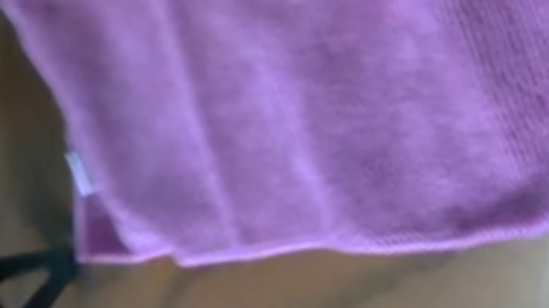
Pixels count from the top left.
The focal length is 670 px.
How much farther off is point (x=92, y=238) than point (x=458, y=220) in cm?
15.9 cm.
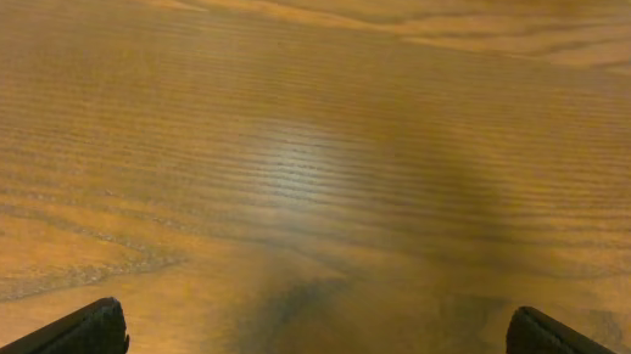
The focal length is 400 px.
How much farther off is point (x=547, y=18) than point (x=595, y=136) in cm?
6.0 cm.
